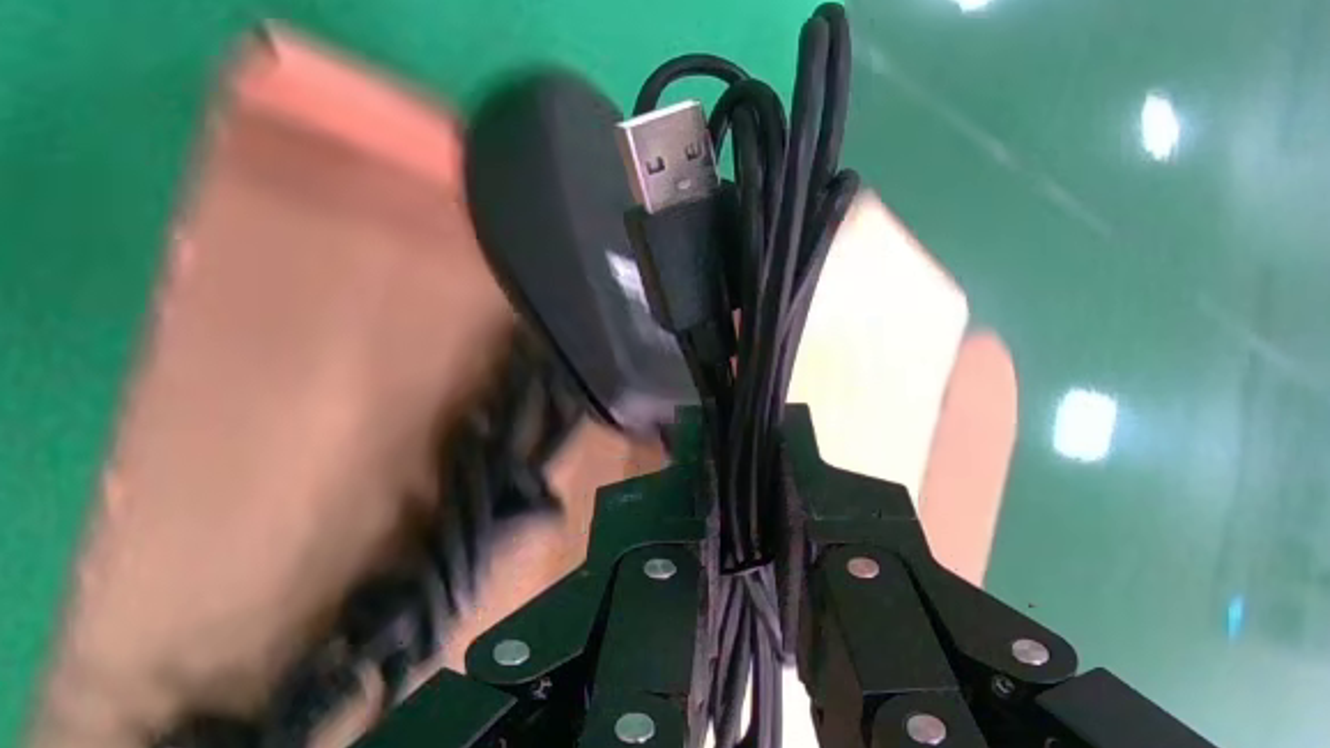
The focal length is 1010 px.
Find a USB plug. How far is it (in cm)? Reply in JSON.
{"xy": [684, 192], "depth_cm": 13.3}
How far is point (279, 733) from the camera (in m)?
0.305
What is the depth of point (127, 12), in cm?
27.0
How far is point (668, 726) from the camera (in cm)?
8.9
